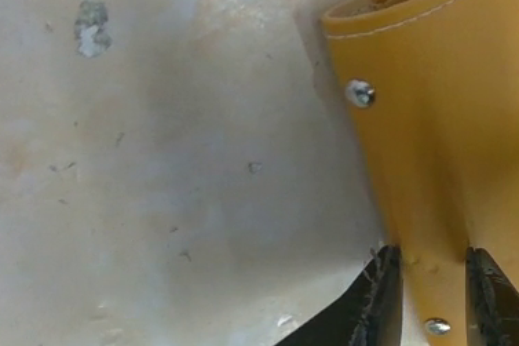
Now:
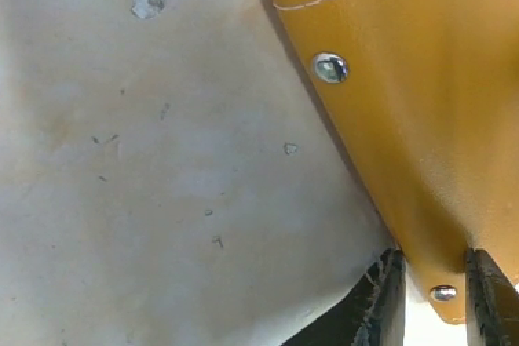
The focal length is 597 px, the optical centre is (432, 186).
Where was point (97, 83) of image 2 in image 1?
[50, 117]
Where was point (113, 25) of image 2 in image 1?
[61, 65]
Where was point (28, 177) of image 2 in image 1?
out of view
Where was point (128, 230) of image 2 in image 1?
[93, 247]
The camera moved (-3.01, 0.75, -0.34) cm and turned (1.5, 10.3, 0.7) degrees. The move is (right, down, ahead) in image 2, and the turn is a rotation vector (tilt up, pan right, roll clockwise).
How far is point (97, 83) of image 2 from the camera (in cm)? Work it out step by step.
Match in image 1: (50, 117)
Lens distortion: too large to triangulate
Estimated depth ≈ 8.9 cm
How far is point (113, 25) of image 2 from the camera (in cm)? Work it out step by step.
Match in image 1: (61, 65)
Lens distortion: small
Corrected for the turn = (61, 65) rotated by (-1.5, -10.3, -0.7) degrees = (-108, 71)
Parallax in x = -108 - 113 = -221 px
Pixels from centre = -108 - 432 = -540 px
Depth = (focal length * move right - pixels from centre * move ahead) / parallax = (597 * (-3.01) - (-540) * (-0.34)) / (-221) = (-1796.97 - 183.6) / (-221) = -1980.57 / (-221) = 9.0 cm
